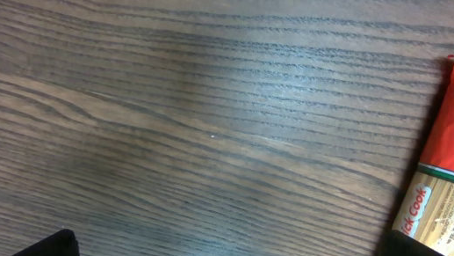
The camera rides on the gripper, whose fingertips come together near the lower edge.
Measured only along the gripper's pointing direction, how far away from the fingertips is the packet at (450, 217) (centimetres)?
5.2 cm
Which way should the end effector shift to line up with the packet, left or right?
right
